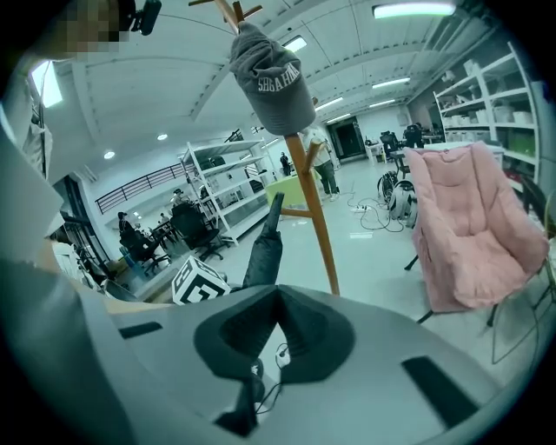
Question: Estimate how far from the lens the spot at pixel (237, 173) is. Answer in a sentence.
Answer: The spot at pixel (237, 173) has a depth from the camera of 488.1cm.

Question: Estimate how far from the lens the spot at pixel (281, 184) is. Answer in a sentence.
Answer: The spot at pixel (281, 184) has a depth from the camera of 212.0cm.

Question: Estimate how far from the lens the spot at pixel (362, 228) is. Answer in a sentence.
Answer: The spot at pixel (362, 228) has a depth from the camera of 138.3cm.

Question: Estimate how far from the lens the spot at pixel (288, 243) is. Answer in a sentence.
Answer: The spot at pixel (288, 243) has a depth from the camera of 175.3cm.

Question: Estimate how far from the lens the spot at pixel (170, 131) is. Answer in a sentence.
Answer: The spot at pixel (170, 131) has a depth from the camera of 210.1cm.

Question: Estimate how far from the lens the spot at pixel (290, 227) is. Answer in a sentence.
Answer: The spot at pixel (290, 227) has a depth from the camera of 217.9cm.

